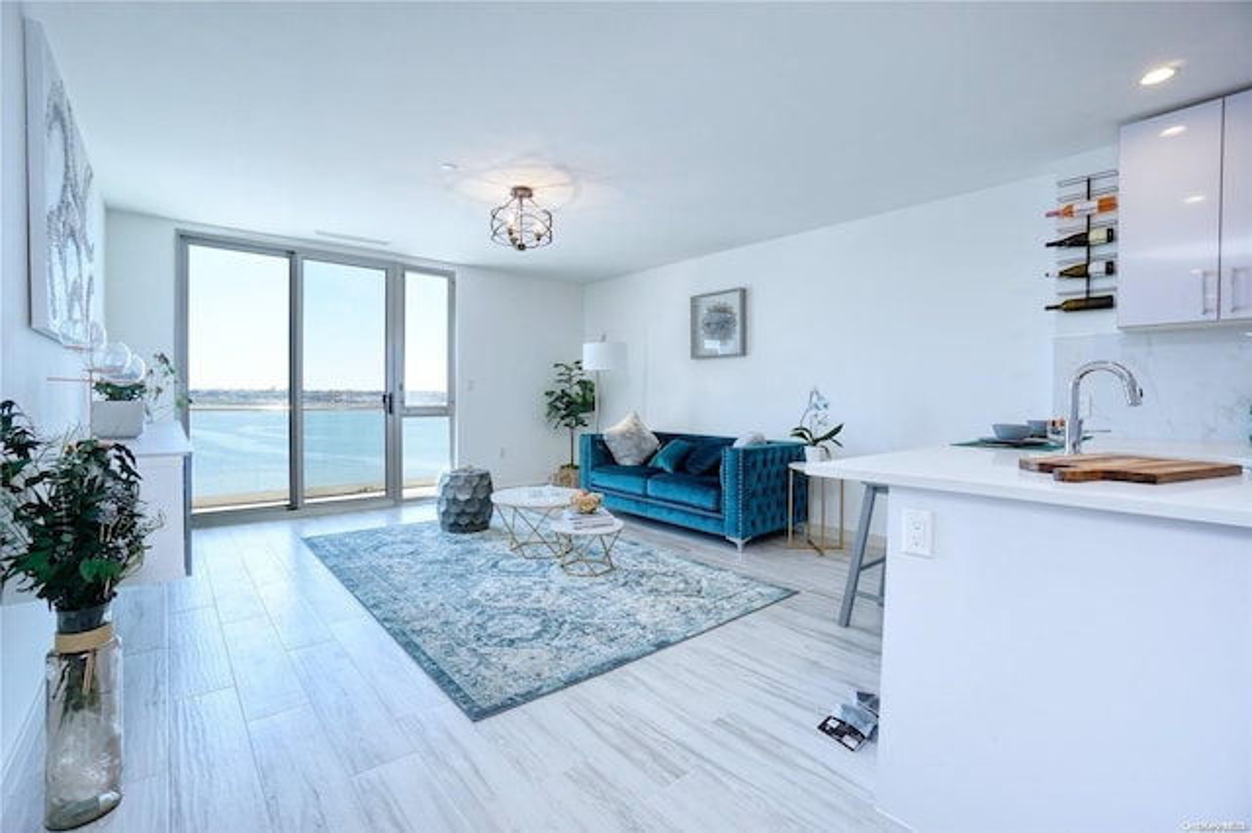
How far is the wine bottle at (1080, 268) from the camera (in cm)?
318.2
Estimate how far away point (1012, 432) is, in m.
2.57
